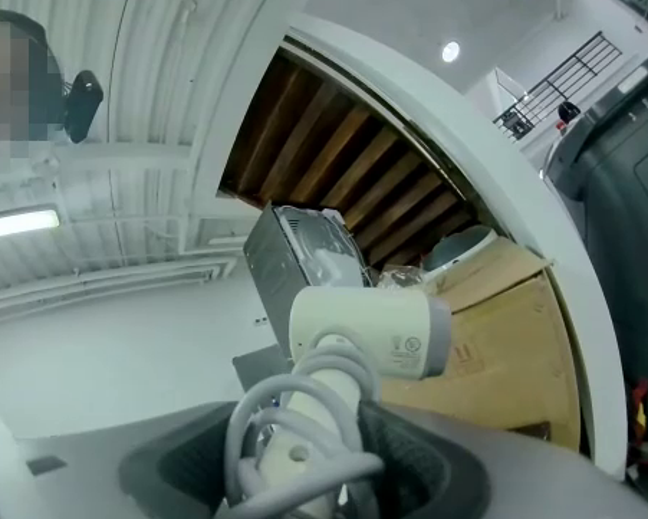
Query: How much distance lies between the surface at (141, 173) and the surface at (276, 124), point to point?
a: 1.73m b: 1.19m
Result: b: 1.19m
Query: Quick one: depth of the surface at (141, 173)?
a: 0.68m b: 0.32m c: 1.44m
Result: c: 1.44m
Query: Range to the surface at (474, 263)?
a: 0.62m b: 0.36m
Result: a: 0.62m
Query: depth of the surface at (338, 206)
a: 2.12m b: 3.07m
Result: a: 2.12m
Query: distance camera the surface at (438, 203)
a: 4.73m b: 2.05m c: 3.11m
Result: b: 2.05m
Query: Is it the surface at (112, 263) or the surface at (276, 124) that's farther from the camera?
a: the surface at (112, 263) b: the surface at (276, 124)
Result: a: the surface at (112, 263)
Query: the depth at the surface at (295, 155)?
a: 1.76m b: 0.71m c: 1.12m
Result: a: 1.76m
